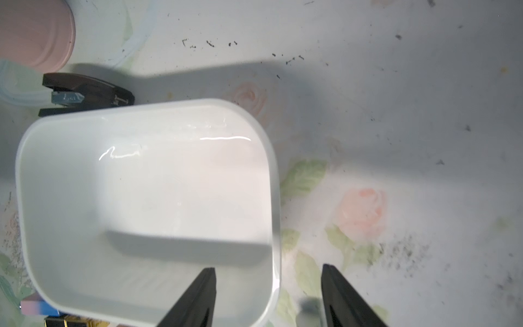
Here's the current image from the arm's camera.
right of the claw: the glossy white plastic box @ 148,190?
no
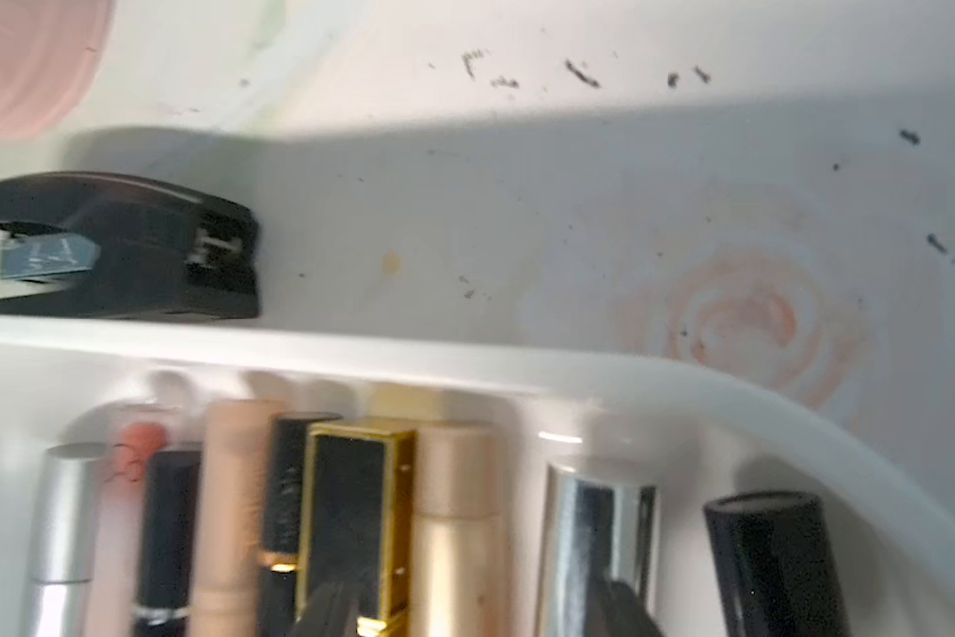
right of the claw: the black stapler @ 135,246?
no
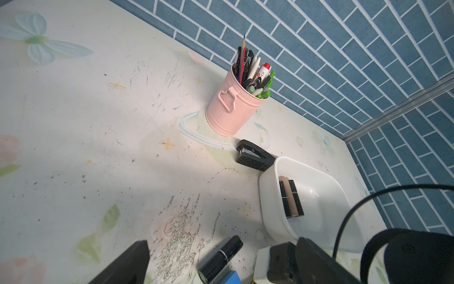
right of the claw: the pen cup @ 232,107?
yes
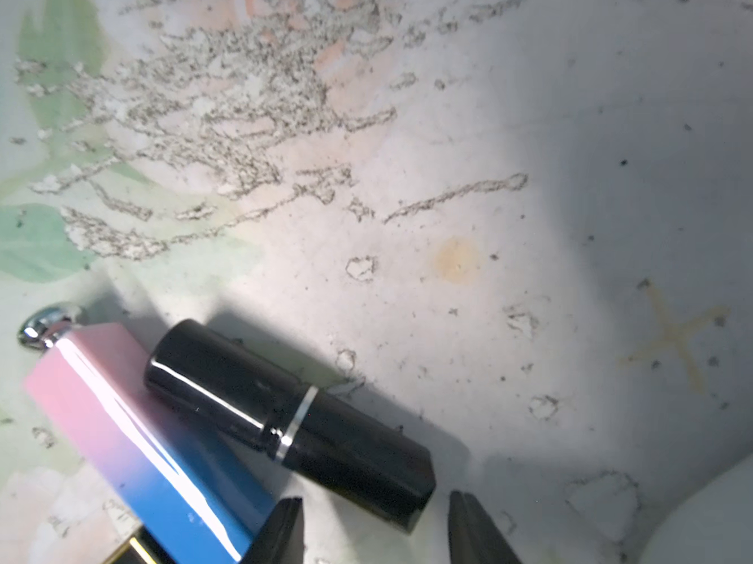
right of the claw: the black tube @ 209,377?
no
